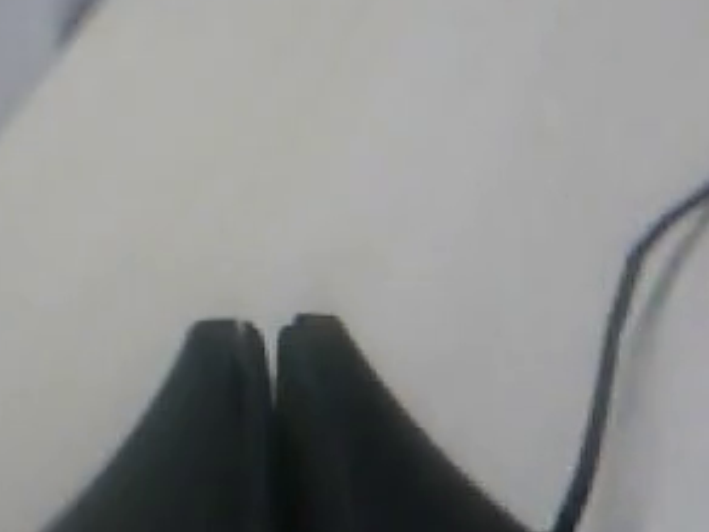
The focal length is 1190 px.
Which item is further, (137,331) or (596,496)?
(137,331)

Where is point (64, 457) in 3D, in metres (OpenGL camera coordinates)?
(-0.134, -0.088, -0.557)

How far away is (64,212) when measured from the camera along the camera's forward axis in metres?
0.65

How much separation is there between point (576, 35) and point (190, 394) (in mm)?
575

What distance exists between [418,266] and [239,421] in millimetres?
483

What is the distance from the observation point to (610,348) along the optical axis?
0.53 m

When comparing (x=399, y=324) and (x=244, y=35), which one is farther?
(x=244, y=35)

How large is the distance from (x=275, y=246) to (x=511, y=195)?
119 millimetres

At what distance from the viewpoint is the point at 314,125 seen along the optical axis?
0.65 metres

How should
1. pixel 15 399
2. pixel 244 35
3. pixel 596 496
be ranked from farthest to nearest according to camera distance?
1. pixel 244 35
2. pixel 15 399
3. pixel 596 496

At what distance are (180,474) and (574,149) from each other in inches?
20.81

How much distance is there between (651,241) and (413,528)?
49.5cm

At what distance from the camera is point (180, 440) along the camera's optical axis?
90 millimetres

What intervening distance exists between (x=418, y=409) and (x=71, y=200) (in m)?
0.24

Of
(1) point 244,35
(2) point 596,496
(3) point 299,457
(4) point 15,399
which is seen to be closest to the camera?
(3) point 299,457

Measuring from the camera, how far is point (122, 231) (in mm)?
630

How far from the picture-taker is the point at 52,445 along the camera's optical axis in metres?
0.56

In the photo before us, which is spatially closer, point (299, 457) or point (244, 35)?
point (299, 457)

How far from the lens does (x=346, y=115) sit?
64.4cm

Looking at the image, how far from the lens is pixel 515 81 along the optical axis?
63.0cm

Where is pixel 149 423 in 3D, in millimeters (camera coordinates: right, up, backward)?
(-16, -12, -93)

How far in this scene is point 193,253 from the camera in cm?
61.0

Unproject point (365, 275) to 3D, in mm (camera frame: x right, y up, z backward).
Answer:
(5, -4, -577)
